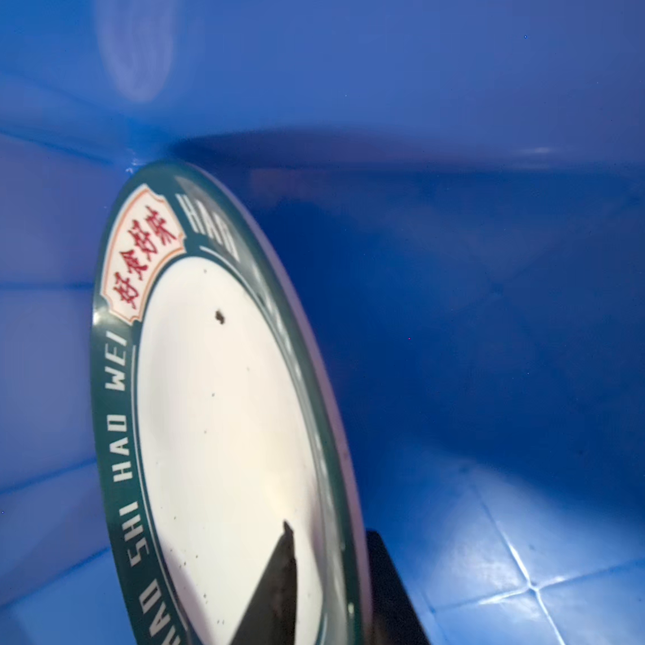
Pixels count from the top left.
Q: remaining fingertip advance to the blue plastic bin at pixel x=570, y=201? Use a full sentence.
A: Depth-wise, along the approach, the blue plastic bin lies in front of the fingers by 35 mm.
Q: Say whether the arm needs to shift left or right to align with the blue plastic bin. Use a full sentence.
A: Measured against the claw, the blue plastic bin lies right.
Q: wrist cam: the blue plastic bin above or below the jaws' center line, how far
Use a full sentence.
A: The vertical component of the blue plastic bin's offset from the gripper axis, in the wrist image, is 73 mm up.
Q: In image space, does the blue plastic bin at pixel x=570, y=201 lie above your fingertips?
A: Yes.
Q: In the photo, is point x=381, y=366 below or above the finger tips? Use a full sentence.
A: Point x=381, y=366 appears above the finger tips in the photo.
